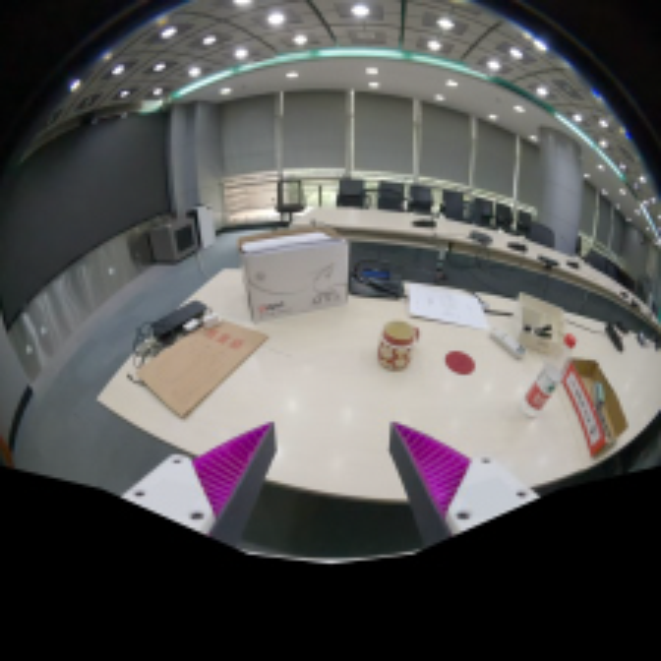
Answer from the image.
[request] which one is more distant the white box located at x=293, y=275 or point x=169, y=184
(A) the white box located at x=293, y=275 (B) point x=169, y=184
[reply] B
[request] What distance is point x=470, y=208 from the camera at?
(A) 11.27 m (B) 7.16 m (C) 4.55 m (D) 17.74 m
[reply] C
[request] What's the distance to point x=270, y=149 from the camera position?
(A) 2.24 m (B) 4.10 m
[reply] B
